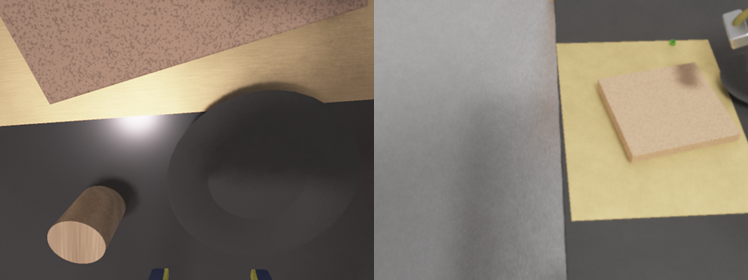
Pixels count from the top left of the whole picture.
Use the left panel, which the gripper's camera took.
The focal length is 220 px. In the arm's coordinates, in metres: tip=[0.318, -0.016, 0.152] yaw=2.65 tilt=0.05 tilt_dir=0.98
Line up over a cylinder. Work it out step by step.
Cylinder: pixel (88, 225)
Spot straight below the gripper: (207, 190)
Gap right in the image ≈ -0.083 m
Gap up in the image ≈ -0.005 m
Image right, in the arm's axes = (cos(yaw), sin(yaw)) = (cos(2.65), sin(2.65)) = (-0.882, 0.472)
Image up, in the arm's axes = (-sin(yaw), cos(yaw)) = (-0.472, -0.882)
Move = gap right * image right + gap up * image up = -0.083 * (-0.882, 0.472) + (-0.005) * (-0.472, -0.882) = (0.076, -0.035) m
Goal = tip + move = (0.318, -0.016) + (0.076, -0.035) = (0.394, -0.051) m
Distance to move = sqrt(0.076^2 + (-0.035)^2) = 0.084 m
Lined up to begin with (within 0.02 m)? 0.084 >= 0.02, so no
